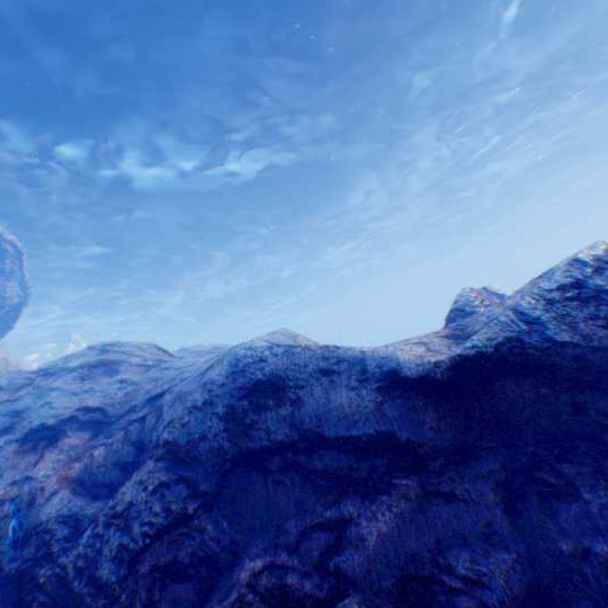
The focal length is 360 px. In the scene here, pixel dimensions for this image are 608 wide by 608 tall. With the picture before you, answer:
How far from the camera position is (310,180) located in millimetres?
18703

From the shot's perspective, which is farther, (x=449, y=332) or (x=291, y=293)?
(x=291, y=293)

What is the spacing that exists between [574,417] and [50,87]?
1306 centimetres

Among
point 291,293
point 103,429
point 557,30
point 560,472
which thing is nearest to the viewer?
point 560,472

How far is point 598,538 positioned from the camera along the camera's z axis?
2.99 meters

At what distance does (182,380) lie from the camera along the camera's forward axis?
5.52 meters

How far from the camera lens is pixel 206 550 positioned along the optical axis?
3.37 metres

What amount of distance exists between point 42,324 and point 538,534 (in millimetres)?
31970

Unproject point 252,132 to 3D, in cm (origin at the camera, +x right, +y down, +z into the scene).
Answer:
(-199, -646, 1389)

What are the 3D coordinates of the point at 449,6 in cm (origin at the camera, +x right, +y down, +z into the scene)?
(431, -888, 1158)

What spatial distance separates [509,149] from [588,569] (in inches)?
977

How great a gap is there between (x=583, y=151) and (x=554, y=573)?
3228 cm

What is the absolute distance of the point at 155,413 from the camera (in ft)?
15.9

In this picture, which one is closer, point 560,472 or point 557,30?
point 560,472

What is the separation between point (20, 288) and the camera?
12573 mm

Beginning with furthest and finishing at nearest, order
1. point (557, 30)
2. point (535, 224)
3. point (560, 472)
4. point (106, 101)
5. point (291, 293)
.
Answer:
point (535, 224)
point (291, 293)
point (557, 30)
point (106, 101)
point (560, 472)

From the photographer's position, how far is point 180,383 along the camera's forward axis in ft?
17.9

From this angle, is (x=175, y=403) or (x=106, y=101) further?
(x=106, y=101)

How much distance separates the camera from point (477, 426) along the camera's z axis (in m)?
3.45

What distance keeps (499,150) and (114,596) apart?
2613 centimetres

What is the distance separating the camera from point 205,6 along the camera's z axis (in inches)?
357

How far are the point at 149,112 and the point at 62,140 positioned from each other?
2914 millimetres

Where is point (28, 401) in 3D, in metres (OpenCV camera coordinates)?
(-4.86, 1.72, 5.96)
